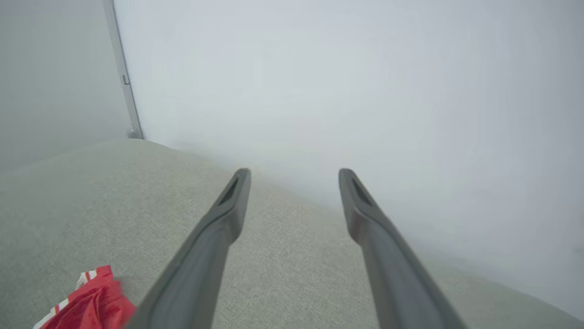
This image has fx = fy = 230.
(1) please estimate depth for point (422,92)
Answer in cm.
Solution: Somewhere near 43.3 cm.
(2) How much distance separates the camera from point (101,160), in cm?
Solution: Close to 50.6 cm.
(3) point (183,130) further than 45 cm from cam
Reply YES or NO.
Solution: YES.
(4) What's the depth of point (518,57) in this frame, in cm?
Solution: 34.6 cm.
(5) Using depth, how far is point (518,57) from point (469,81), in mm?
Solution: approx 75 mm
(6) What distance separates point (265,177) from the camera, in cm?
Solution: About 70.7 cm.
